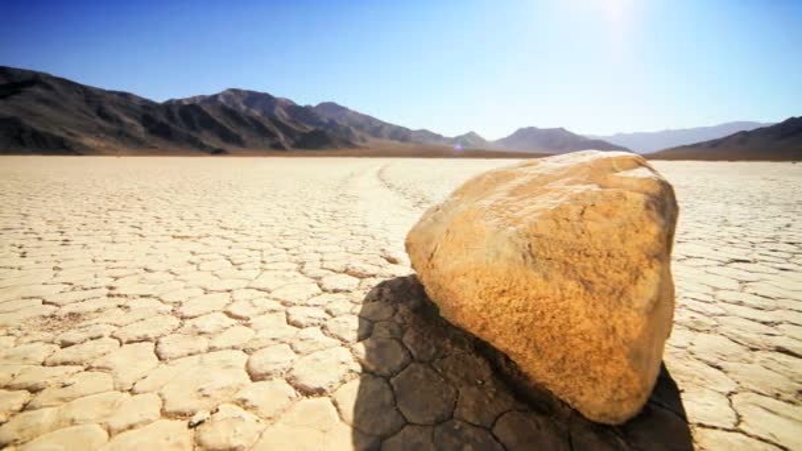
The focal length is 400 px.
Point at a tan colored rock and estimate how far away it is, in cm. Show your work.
Location: (559, 273)
Endpoints: (462, 186), (660, 358)
Apparent span = sqrt((660 - 462)^2 + (358 - 186)^2) = 262 px
True span ≈ 30.0 cm
Distance = focal length * true span / apparent span = 400 * 30.0 / 262 = 45.8 cm
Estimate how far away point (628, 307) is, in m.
0.45
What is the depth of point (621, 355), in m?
0.45
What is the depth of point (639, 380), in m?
0.45
